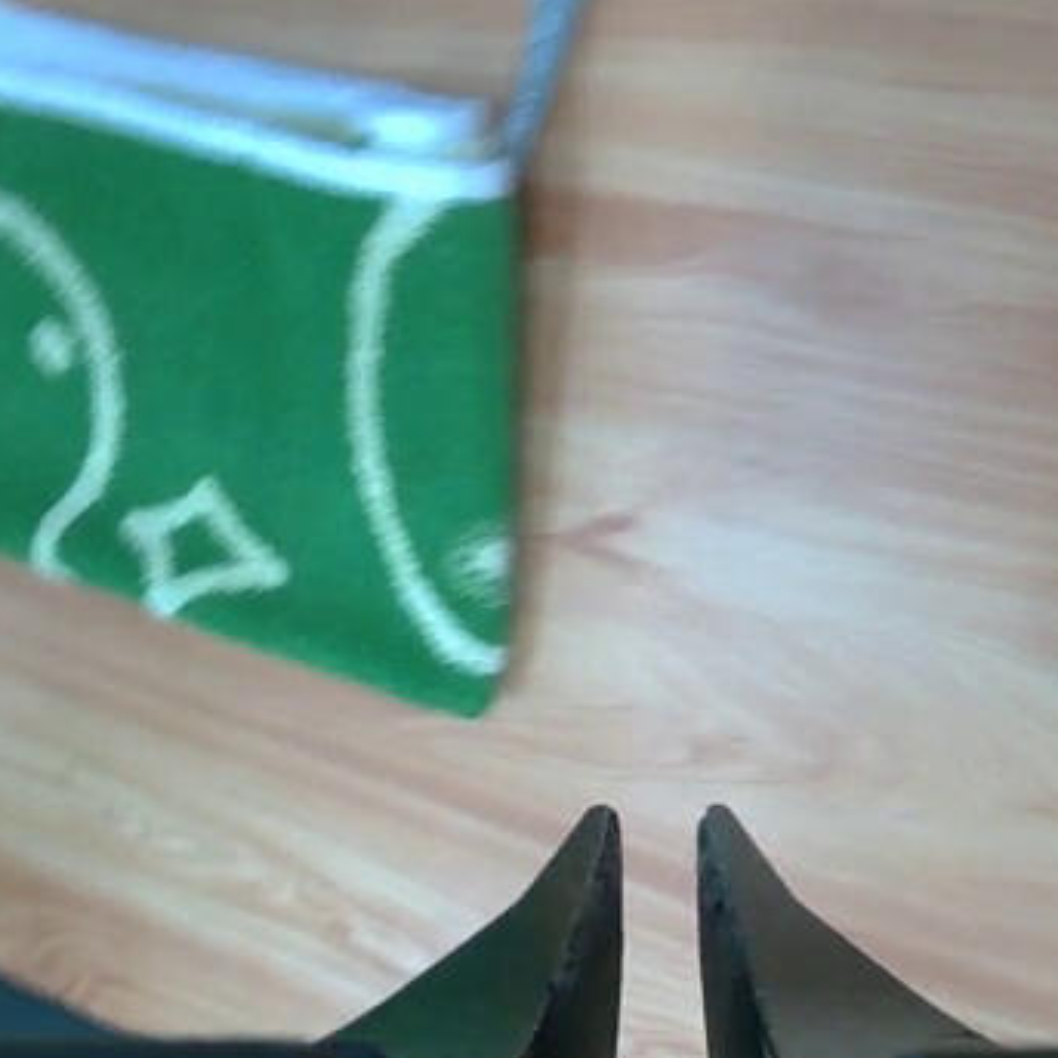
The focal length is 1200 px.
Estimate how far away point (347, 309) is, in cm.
24.0
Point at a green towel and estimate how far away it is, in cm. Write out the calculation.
Position in the image: (137, 316)
Opposite edges: (53, 575), (163, 46)
Apparent size = √((163 − 53)² + (575 − 46)²) = 540 px
True size ≈ 12.7 cm
Depth = focal length × true size ÷ apparent size = 1200 × 12.7 ÷ 540 = 28.2 cm
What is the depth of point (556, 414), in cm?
25.5
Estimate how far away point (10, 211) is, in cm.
26.9
